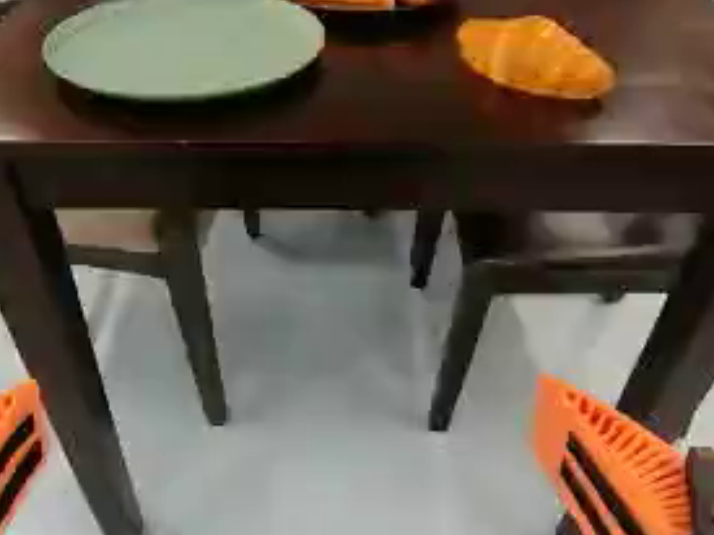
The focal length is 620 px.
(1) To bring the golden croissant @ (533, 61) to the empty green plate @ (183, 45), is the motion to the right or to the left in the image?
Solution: left
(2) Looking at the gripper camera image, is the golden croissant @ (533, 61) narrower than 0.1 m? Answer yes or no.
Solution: Yes
